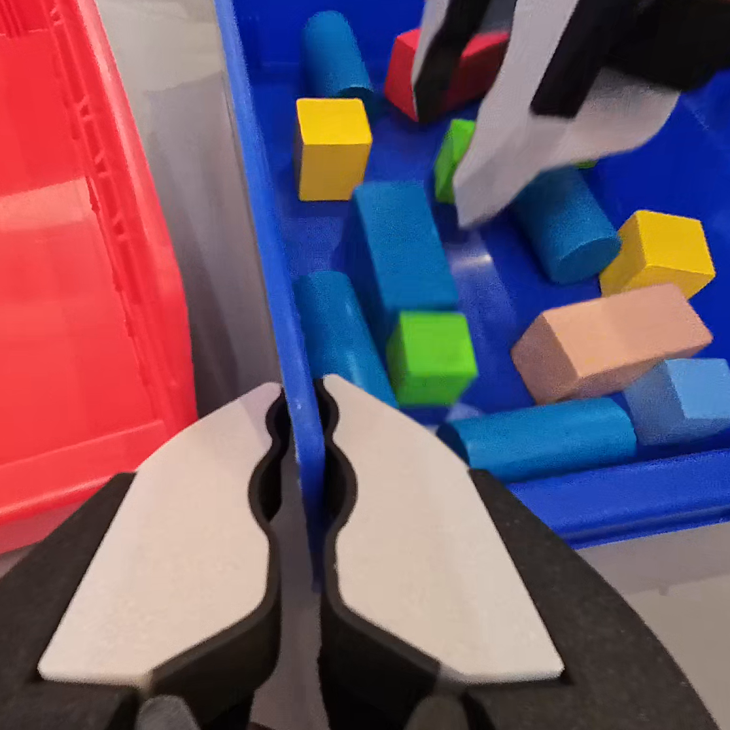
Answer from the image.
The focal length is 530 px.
For this photo, is point 652,168 or the blue bar at 405,249 closer to the camera? -> The blue bar at 405,249.
For this photo, is point 555,590 or the tan block at 608,341 closer to the camera? -> Point 555,590.
For this photo, is point 70,417 or point 469,301 closer to the camera? -> Point 70,417.
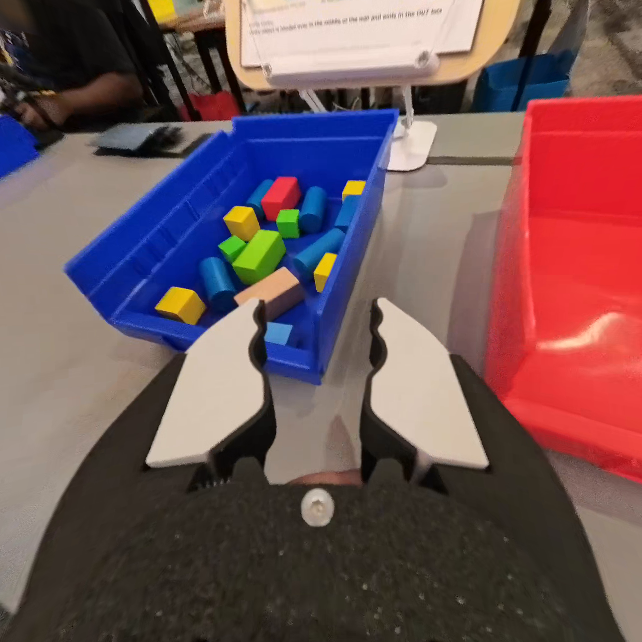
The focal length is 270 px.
For this photo, is point 477,242 or the plain wooden block at 274,292 closer to the camera? -> The plain wooden block at 274,292.
For this photo, is the empty red bin at 573,278 or the white stand at 348,69 closer to the camera? -> The empty red bin.
For this photo, is the red block at 280,197 or the blue bin at 146,242 closer to the camera? -> The blue bin.
